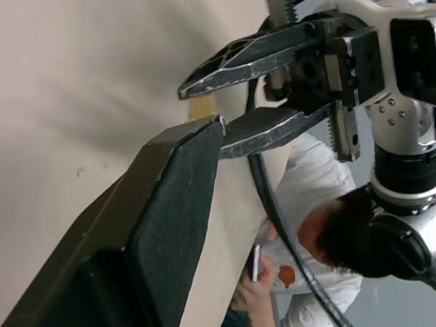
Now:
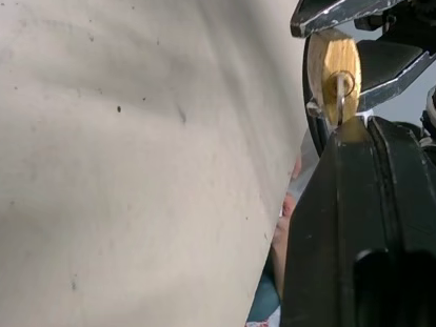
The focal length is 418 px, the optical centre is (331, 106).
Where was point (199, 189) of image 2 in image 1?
hidden
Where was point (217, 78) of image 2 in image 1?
hidden
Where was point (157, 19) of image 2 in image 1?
[132, 93]
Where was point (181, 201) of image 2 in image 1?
hidden
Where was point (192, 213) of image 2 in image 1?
hidden
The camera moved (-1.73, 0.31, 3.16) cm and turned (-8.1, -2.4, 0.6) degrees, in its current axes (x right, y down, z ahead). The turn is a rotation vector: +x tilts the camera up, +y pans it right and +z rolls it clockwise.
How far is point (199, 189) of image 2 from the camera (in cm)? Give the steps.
Match in image 1: hidden, so can't triangulate
Estimated depth ≈ 20.0 cm
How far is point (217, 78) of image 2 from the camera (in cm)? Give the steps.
Match in image 1: hidden, so can't triangulate
Estimated depth ≈ 24.3 cm
